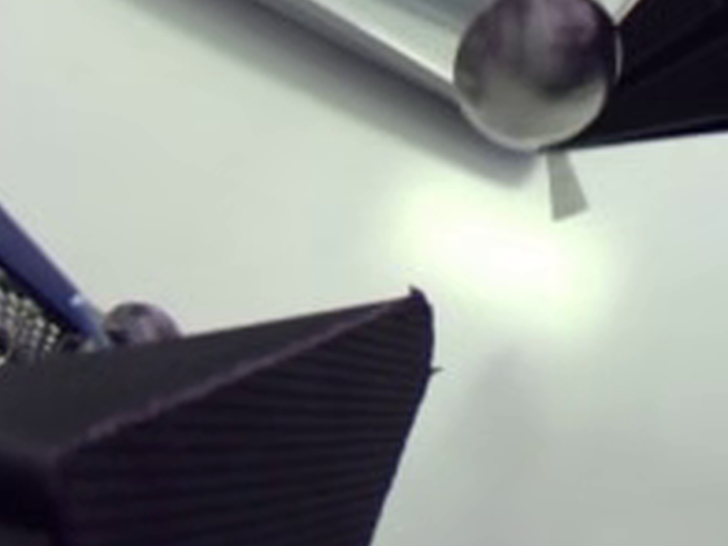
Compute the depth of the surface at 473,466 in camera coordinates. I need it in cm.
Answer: 39.2 cm
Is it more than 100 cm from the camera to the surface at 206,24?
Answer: no
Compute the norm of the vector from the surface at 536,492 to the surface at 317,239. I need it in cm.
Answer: 16.8 cm
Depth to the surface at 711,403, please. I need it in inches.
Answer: 15.9 in
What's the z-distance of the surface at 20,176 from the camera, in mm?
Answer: 454 mm
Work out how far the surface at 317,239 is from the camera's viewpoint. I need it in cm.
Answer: 44.3 cm
